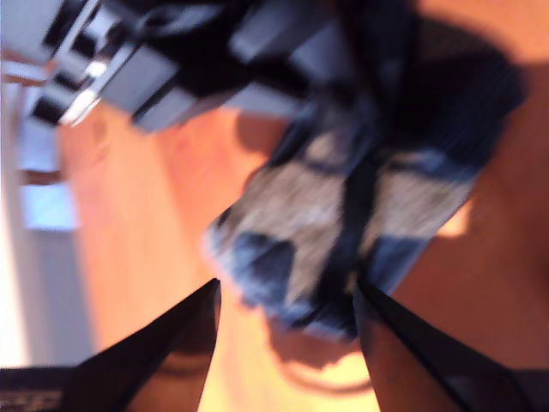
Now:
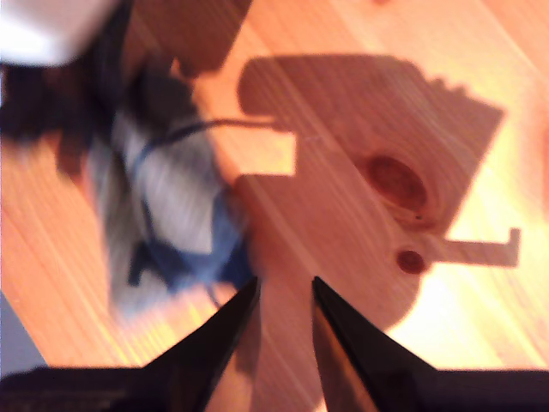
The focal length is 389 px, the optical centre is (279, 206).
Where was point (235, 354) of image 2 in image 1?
on the gripper
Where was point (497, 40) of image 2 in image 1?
out of view
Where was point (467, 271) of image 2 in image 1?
out of view
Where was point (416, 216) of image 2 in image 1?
out of view
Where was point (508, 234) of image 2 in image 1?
out of view
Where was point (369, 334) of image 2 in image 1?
on the gripper
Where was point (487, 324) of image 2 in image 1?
out of view
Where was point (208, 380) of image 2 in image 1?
on the gripper
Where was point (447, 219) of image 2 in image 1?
out of view
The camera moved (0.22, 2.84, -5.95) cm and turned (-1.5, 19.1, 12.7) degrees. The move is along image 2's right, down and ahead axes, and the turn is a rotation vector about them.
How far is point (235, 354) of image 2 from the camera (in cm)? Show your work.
In image 1: it moves with the camera, so can't triangulate
Estimated depth: about 9.0 cm
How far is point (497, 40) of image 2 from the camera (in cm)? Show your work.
In image 1: out of view, so can't triangulate
Estimated depth: about 18.8 cm
